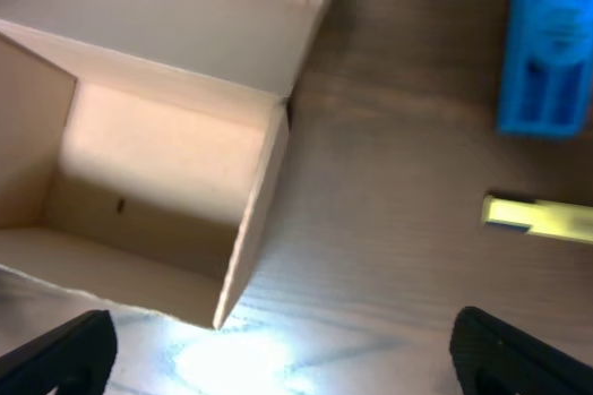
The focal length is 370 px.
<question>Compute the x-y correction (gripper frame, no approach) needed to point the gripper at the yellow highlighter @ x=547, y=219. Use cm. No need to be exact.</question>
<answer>It's 20cm right and 5cm down in the gripper's frame.</answer>
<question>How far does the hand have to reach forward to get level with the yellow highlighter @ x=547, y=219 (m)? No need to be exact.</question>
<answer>That'd be 0.18m.</answer>
